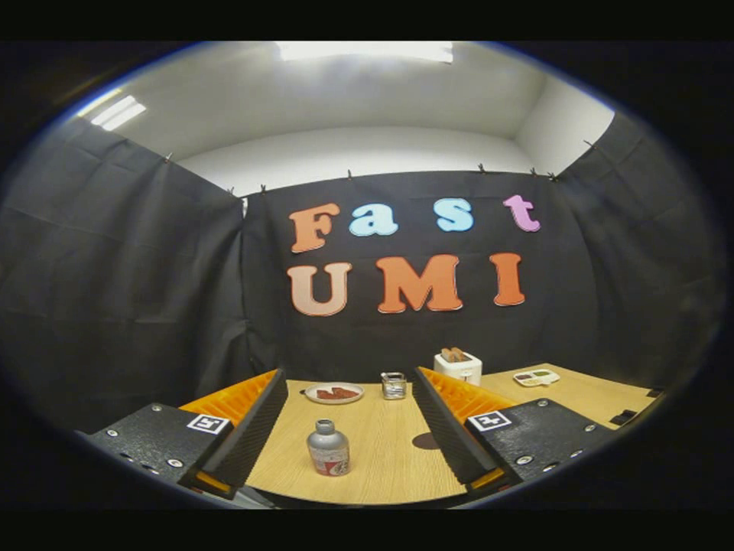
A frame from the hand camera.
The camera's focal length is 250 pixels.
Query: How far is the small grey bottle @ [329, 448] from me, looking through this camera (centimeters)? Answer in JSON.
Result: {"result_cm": 35.1}
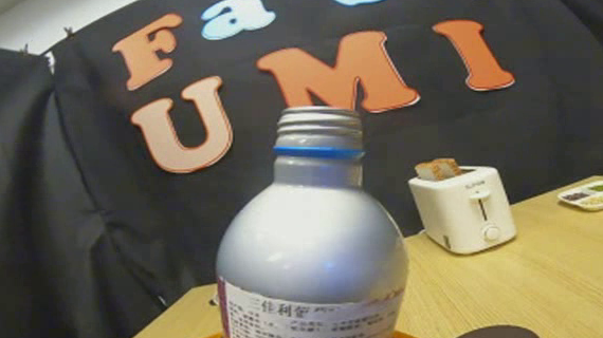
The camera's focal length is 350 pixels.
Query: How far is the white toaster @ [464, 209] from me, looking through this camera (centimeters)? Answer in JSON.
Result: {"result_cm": 52.1}
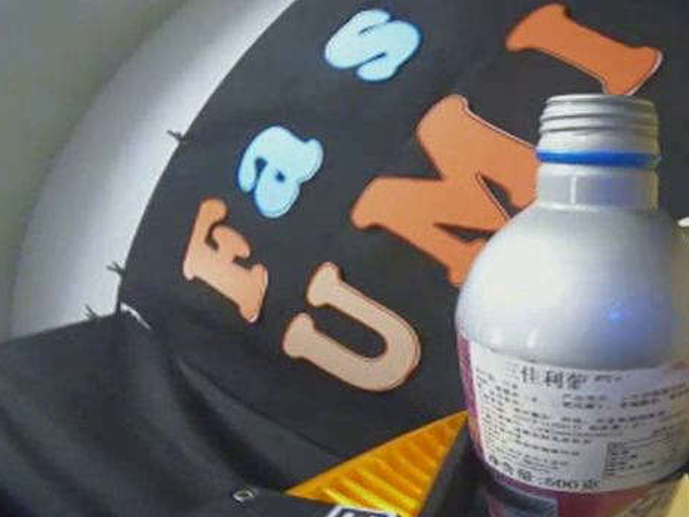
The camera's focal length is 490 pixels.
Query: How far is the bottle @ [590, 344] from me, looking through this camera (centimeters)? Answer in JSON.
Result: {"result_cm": 8.1}
